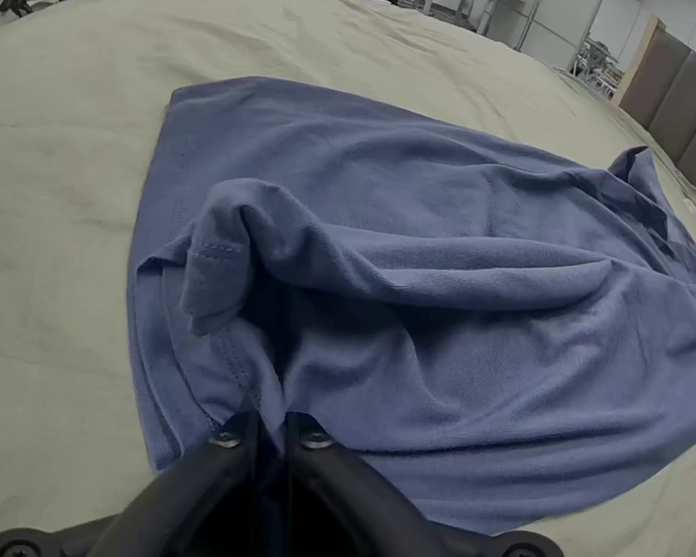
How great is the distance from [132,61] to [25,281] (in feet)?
0.756

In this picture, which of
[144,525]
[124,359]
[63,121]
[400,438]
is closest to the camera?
[144,525]

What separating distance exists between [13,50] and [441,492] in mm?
570

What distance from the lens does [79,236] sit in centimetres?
11.1

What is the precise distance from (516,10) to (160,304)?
4.149 metres

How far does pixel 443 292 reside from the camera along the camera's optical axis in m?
0.156

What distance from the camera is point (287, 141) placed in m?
0.207

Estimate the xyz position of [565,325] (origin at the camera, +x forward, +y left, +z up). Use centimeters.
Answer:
(18.6, -13.4, -2.8)

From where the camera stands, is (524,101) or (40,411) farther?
(524,101)

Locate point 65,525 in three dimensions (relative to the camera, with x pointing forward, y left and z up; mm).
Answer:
(58, 75, -74)

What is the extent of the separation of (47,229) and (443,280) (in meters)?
0.181

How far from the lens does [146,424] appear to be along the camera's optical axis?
87mm

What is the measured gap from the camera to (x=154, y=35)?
25.9cm

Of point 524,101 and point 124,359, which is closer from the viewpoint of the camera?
point 124,359

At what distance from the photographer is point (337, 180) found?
0.656ft

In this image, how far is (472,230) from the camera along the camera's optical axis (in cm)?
20.5

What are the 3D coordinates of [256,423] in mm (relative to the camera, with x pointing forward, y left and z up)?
(104, 29, -48)

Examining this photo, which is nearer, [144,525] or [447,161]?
[144,525]

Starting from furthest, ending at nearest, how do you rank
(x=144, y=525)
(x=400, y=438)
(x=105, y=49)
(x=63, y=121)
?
1. (x=105, y=49)
2. (x=63, y=121)
3. (x=400, y=438)
4. (x=144, y=525)

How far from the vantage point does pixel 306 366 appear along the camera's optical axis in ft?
0.421

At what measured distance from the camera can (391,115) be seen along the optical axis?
26.1cm

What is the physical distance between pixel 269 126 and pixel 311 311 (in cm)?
14.1

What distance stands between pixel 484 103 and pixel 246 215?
1.066 ft
